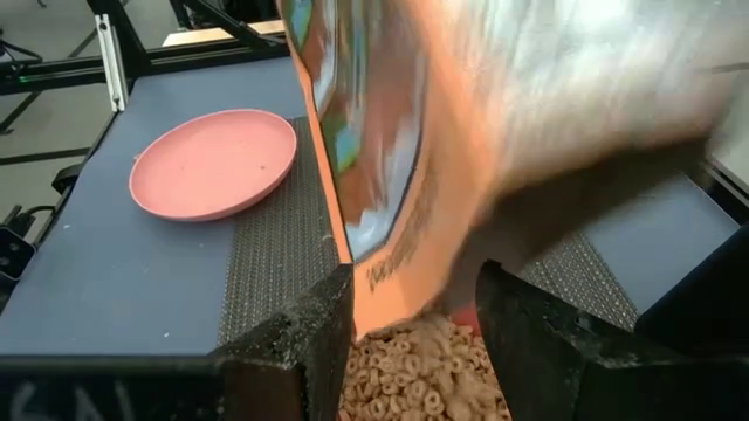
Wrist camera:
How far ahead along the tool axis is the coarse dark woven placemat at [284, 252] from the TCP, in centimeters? 24.3
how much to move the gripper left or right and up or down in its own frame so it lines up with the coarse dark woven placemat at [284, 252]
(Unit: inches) left: 4.0 and down: 4.5
